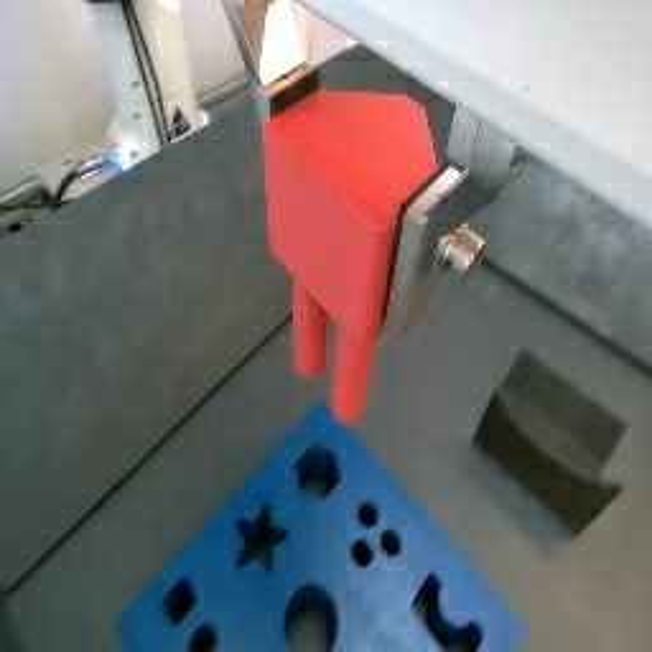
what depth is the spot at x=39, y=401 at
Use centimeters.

Somewhere near 37.0cm.

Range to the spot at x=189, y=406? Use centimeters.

About 45.8cm from the camera.

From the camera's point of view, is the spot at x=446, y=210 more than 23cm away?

No.

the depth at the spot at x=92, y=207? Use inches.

I'd estimate 15.7in.

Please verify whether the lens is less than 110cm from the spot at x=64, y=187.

Yes.

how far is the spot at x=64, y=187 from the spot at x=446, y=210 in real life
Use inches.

~26.1in

